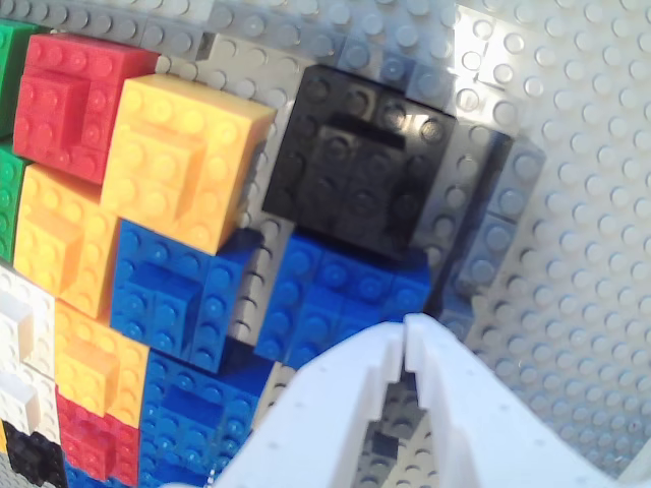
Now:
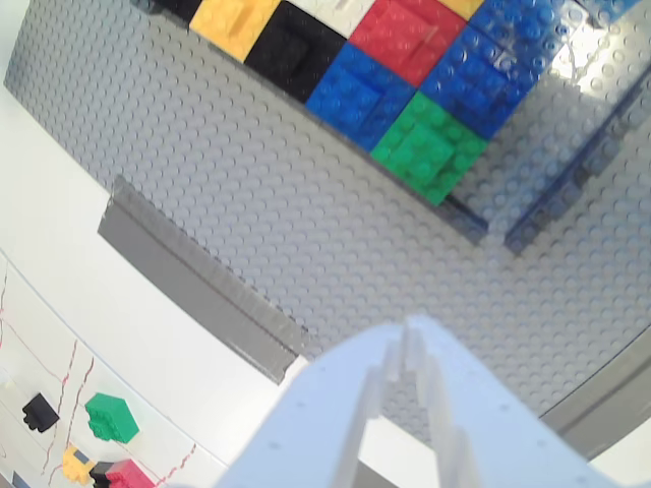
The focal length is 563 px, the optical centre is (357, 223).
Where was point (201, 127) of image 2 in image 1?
out of view
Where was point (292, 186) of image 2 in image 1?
out of view
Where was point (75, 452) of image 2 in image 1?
out of view
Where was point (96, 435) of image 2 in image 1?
out of view
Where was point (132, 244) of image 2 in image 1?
out of view
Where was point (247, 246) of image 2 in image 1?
out of view
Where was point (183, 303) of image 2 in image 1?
out of view
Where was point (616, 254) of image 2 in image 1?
out of view
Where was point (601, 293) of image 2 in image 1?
out of view
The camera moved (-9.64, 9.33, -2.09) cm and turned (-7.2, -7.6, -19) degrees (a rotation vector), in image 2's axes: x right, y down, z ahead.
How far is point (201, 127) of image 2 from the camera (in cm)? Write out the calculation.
Same point in image 1: out of view, so can't triangulate
Depth ≈ 25.4 cm
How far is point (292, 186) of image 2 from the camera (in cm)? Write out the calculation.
Same point in image 1: out of view, so can't triangulate
Depth ≈ 24.7 cm
